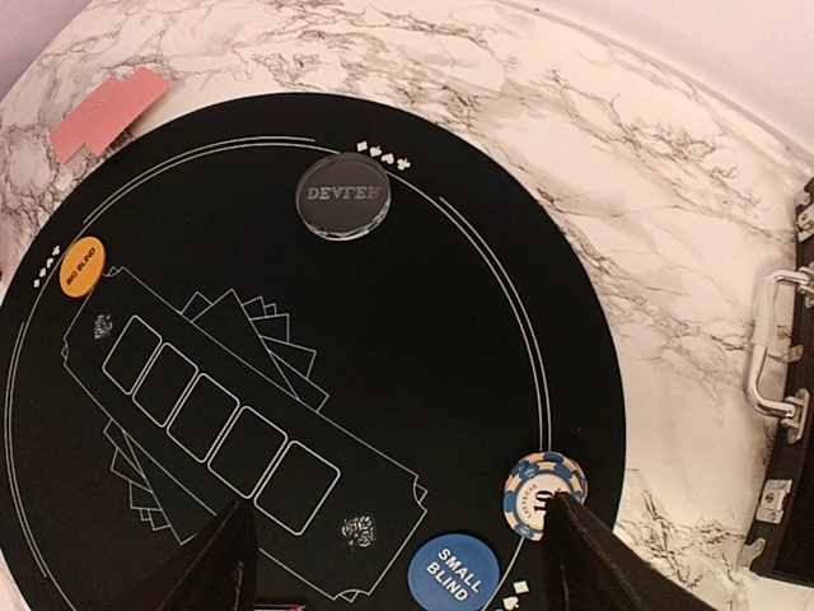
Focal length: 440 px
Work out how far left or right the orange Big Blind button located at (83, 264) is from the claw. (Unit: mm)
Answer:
left: 240mm
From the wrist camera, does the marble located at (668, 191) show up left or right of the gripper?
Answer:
right
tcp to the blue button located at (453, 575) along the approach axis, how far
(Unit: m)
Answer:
~0.055m
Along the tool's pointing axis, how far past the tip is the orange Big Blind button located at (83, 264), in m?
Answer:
~0.201m
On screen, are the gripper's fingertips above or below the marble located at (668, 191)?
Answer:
below
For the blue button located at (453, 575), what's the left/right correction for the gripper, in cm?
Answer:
right: 2.9cm
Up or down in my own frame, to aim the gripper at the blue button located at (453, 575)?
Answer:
down
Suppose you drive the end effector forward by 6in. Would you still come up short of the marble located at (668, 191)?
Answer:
yes
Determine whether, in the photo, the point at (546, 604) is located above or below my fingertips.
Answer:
below
